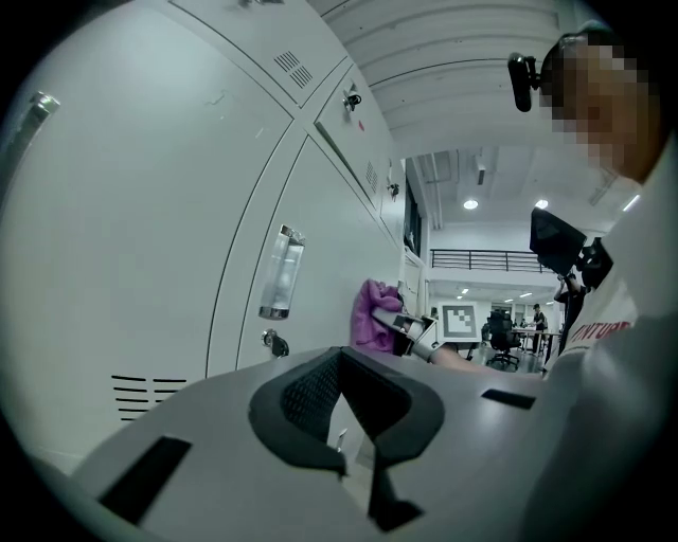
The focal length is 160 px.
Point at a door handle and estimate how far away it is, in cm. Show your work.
Pixel: (277, 274)
Edges: (271, 319), (292, 230)
Apparent size = √((292 − 271)² + (319 − 230)²) = 91 px
Physical size ≈ 10.9 cm
Distance = focal length × physical size / apparent size = 160 × 10.9 / 91 = 19.2 cm
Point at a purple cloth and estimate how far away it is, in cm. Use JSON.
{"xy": [363, 323], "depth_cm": 29.6}
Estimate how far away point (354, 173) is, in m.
0.304
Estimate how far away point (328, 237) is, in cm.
25.3
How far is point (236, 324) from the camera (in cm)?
13.7
